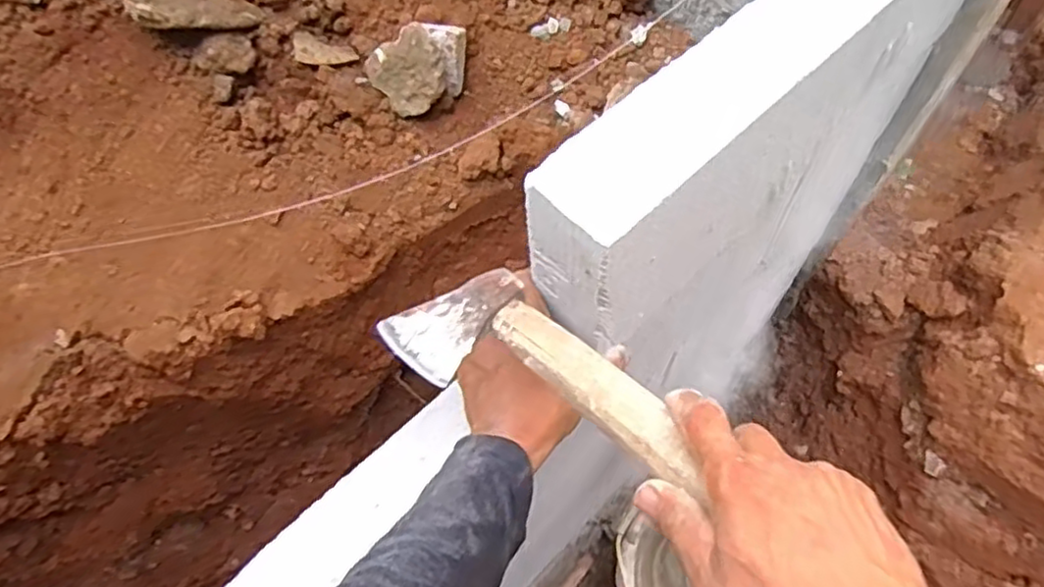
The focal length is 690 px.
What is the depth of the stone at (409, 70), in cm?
93.9
